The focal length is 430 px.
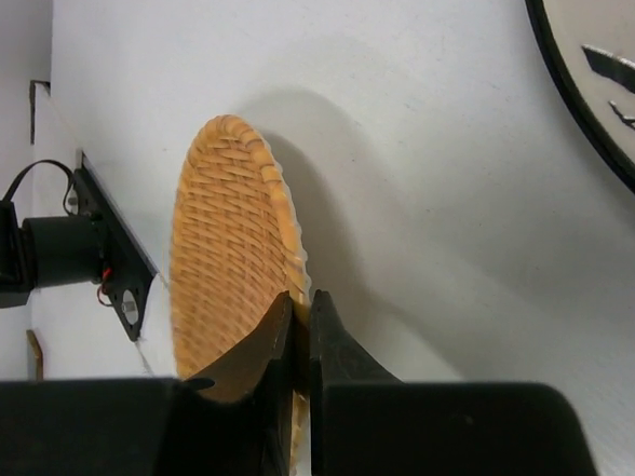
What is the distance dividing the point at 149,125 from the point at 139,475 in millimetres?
325

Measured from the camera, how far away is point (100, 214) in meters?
0.378

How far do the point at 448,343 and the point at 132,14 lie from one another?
0.332m

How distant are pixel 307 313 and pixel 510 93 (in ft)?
0.294

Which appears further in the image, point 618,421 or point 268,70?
point 268,70

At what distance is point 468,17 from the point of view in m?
0.136

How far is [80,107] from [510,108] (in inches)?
17.54

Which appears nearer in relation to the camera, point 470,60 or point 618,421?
point 618,421

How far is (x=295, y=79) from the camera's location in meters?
0.197

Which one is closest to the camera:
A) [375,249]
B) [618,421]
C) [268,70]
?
[618,421]

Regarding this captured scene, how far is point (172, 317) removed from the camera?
24.9 centimetres

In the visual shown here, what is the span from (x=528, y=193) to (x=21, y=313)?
0.857 metres

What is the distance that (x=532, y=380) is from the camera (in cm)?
12.9

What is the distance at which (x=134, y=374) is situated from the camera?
1.271 ft

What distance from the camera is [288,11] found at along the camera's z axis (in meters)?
0.197

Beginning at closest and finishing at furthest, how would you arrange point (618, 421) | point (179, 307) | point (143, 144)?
point (618, 421) < point (179, 307) < point (143, 144)

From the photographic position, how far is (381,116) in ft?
0.537

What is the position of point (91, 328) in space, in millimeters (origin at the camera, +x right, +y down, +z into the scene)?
(-252, 101, 473)

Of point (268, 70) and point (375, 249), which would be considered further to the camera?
point (268, 70)

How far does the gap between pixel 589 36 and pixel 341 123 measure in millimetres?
94

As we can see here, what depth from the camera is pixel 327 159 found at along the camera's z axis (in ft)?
0.612

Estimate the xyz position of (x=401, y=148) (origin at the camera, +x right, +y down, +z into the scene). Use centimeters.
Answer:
(3.1, -3.3, 15.8)

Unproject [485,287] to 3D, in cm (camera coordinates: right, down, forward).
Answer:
(5.5, 1.6, 13.8)
